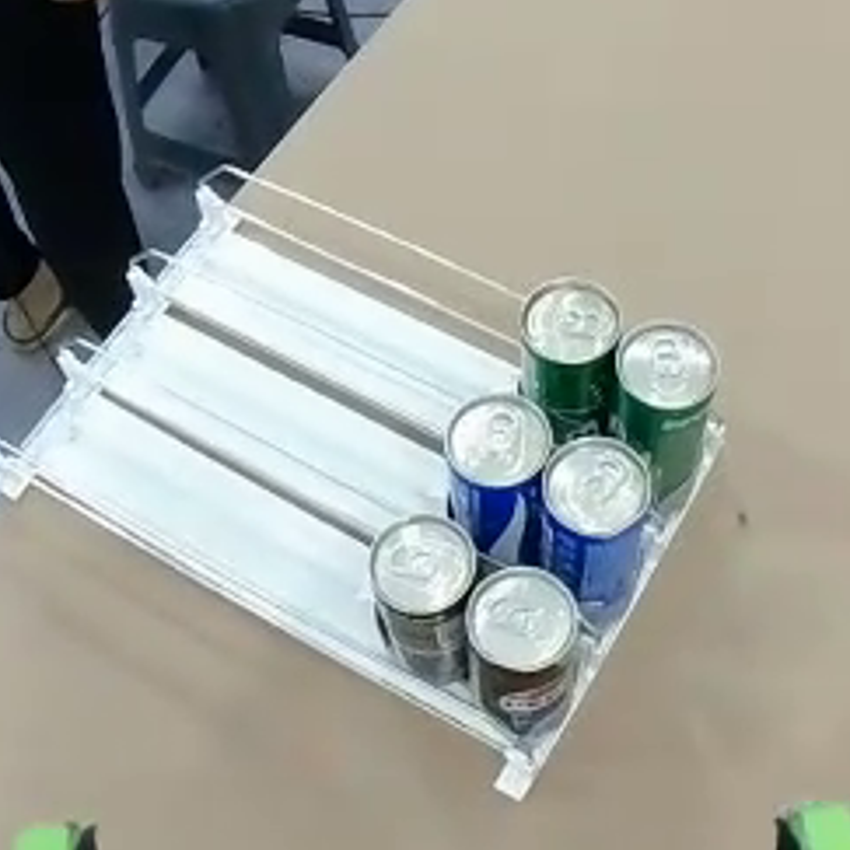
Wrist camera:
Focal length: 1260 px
A card covers exactly one half of the image, left or right. Which half must it be if the green can at pixel column 666, row 365 is hidden?
A: left B: right
-> B
If a sheet were pulled sideways across the picture so it covered the green can at pixel column 666, row 365 before the dark can at pixel column 519, row 610, which side would it come from, right or left?
A: left B: right
-> B
Scanning this photo from bottom to top, which of the green can at pixel column 666, row 365 or the dark can at pixel column 519, row 610 do you reach last?
A: the green can B: the dark can
-> A
